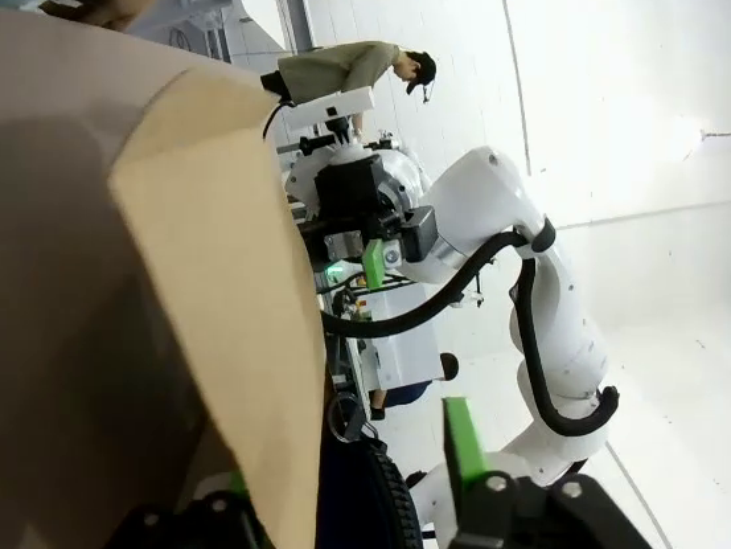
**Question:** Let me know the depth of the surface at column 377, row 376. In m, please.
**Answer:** 2.56 metres

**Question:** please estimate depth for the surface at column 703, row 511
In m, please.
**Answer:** 2.24 metres

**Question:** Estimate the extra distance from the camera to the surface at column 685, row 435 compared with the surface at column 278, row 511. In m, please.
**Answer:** 2.71 metres

